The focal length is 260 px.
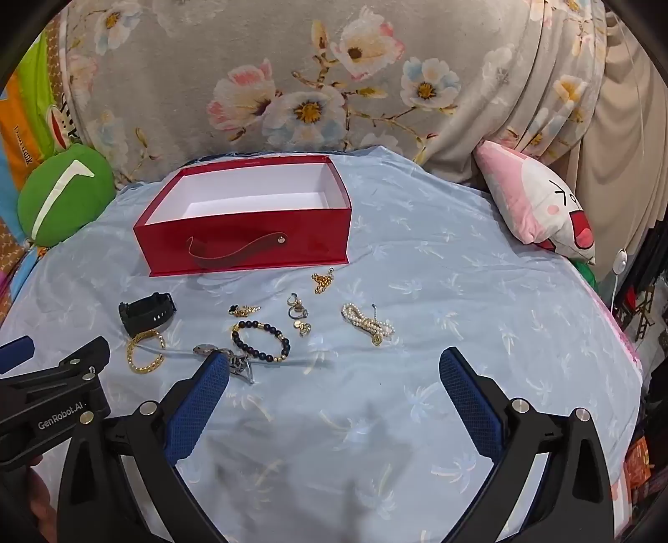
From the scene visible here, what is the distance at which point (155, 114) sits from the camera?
0.449 metres

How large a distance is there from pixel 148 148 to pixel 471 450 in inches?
36.34

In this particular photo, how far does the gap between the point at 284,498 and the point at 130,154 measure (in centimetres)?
86.3

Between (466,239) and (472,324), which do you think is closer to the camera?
(472,324)

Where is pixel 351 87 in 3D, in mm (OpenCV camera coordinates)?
(39, -475, 505)

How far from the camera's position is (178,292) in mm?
327

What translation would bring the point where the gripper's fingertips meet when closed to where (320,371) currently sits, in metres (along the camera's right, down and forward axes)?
(-0.017, 0.059, 0.132)

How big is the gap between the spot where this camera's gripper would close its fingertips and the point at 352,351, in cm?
16.0

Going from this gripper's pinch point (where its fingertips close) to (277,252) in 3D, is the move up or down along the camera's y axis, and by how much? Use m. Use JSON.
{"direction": "up", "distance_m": 0.078}

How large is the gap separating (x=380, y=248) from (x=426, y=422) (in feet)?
0.937

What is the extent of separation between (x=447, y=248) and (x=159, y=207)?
0.534 meters

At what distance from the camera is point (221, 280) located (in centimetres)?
35.0

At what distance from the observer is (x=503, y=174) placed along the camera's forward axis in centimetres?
51.3

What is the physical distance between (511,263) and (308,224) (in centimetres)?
40.7

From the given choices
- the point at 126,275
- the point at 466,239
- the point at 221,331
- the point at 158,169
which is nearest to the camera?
the point at 221,331

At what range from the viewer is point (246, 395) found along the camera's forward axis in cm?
23.2

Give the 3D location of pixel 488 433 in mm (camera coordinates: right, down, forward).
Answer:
(49, 49, 62)

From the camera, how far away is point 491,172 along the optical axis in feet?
1.819

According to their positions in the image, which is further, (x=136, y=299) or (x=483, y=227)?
(x=483, y=227)

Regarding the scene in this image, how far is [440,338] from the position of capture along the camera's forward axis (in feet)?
0.986

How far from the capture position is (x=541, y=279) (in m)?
0.410

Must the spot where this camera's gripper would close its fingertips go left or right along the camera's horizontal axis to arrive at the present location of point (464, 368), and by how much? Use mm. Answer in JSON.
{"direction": "right", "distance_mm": 49}

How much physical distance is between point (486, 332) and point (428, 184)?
442 mm

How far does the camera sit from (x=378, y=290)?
0.358 metres

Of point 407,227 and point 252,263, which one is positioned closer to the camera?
point 252,263

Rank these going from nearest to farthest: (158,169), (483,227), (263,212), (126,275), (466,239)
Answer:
(263,212) < (126,275) < (466,239) < (483,227) < (158,169)

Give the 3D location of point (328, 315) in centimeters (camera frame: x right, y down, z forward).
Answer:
(-0.9, 4.2, 31.9)
